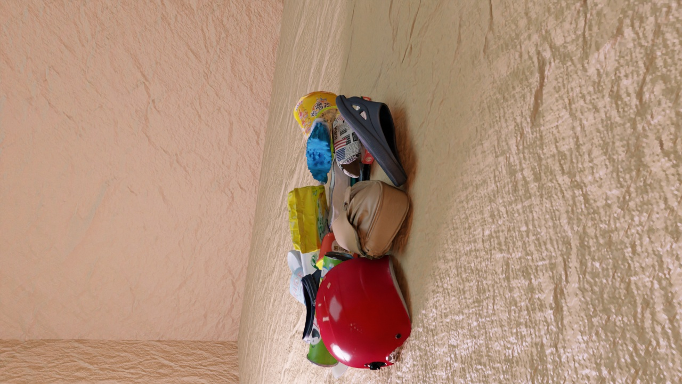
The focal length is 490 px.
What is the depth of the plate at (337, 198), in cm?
119.4
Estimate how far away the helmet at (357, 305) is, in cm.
92.4
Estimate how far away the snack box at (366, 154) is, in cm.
111.6
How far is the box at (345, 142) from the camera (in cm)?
109.6
